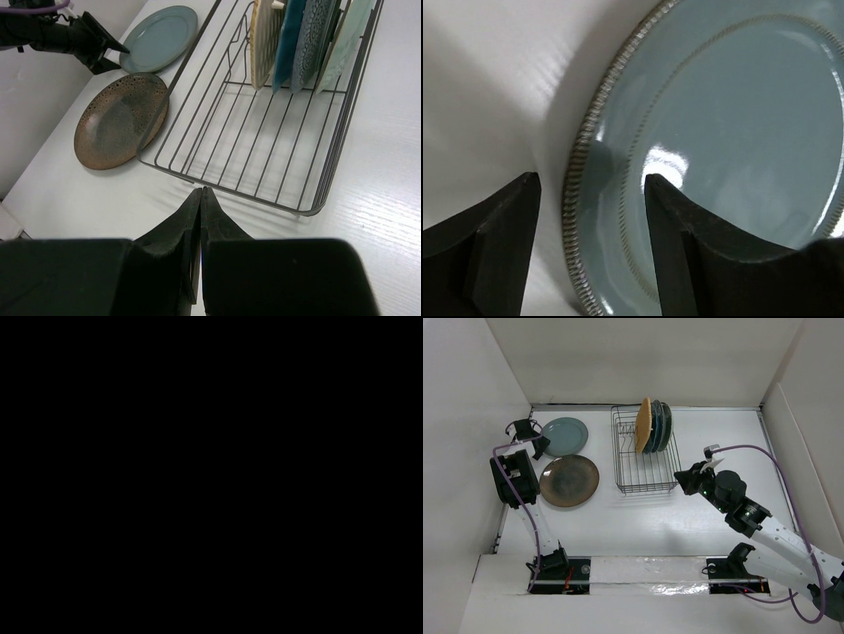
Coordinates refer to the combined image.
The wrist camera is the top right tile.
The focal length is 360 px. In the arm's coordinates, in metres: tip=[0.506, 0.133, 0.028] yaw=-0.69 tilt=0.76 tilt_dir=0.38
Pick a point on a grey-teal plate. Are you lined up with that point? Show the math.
Grey-teal plate: pixel (739, 117)
Spot straight below the gripper: (585, 175)
Offset right in the picture ≈ 0.087 m
Offset up in the picture ≈ 0.019 m
Picture right, in the arm's axes = (cos(yaw), sin(yaw)) = (cos(-0.69), sin(-0.69)) = (0.771, -0.637)
Picture up, in the arm's axes = (-sin(yaw), cos(yaw)) = (0.637, 0.771)
Move = offset right × picture right + offset up × picture up = 0.087 × (0.771, -0.637) + 0.019 × (0.637, 0.771) = (0.079, -0.041) m
Goal = tip + move = (0.506, 0.133) + (0.079, -0.041) = (0.585, 0.092) m
Length of the move = √(0.079² + (-0.041)²) = 0.089 m
Lined up (within 0.02 m)? 0.089 ≥ 0.02, so no
